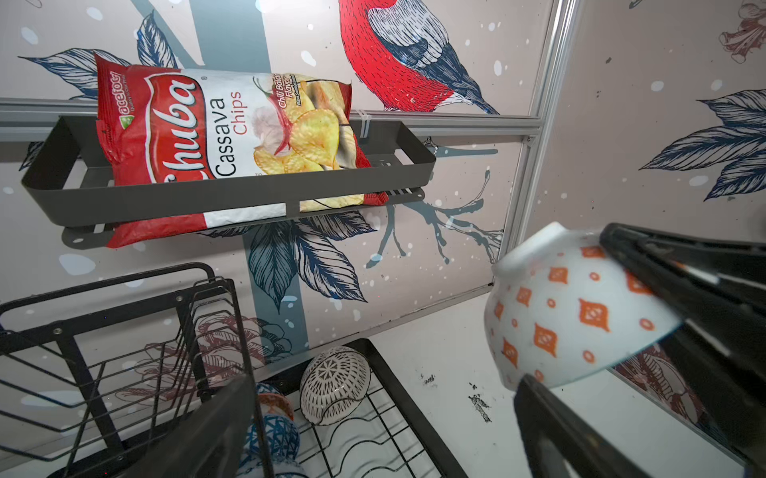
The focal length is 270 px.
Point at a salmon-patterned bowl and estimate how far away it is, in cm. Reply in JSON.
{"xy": [573, 314], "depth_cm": 11.8}
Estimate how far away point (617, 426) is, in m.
0.438
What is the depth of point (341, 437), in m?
0.388
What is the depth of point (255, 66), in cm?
38.2
